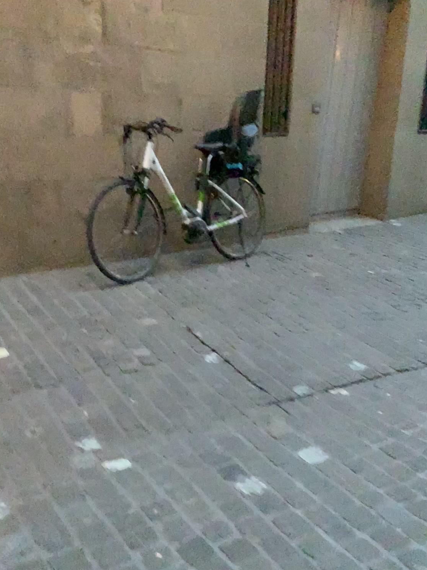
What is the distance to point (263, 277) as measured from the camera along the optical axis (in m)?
4.72

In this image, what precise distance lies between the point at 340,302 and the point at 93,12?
2574 millimetres

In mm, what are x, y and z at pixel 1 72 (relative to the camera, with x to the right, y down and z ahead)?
(-1292, -1292, 3759)

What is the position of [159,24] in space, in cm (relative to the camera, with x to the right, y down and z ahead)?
(-39, -188, 445)

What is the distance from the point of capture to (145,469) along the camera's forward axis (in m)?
2.28

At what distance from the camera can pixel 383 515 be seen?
6.83 ft

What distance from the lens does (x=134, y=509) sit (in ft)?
6.73

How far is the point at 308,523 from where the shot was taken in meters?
2.01

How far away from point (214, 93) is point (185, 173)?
2.33 feet

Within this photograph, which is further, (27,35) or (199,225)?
(199,225)

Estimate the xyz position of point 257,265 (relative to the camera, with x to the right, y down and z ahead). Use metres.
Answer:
(0.36, -0.16, 4.99)

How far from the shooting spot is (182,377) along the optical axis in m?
3.05

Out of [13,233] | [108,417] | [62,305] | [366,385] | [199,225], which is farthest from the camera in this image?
[199,225]

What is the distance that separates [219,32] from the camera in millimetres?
4908

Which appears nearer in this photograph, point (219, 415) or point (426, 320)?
point (219, 415)

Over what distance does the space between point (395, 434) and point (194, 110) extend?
3.14 m

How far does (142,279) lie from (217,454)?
215 centimetres

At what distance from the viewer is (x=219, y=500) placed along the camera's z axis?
212cm

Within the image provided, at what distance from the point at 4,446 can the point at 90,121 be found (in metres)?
2.57

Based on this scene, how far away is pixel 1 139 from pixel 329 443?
2.73 metres

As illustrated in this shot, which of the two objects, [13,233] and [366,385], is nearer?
[366,385]

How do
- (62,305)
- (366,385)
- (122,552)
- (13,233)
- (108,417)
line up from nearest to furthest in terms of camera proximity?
(122,552) < (108,417) < (366,385) < (62,305) < (13,233)

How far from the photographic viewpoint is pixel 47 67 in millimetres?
3953
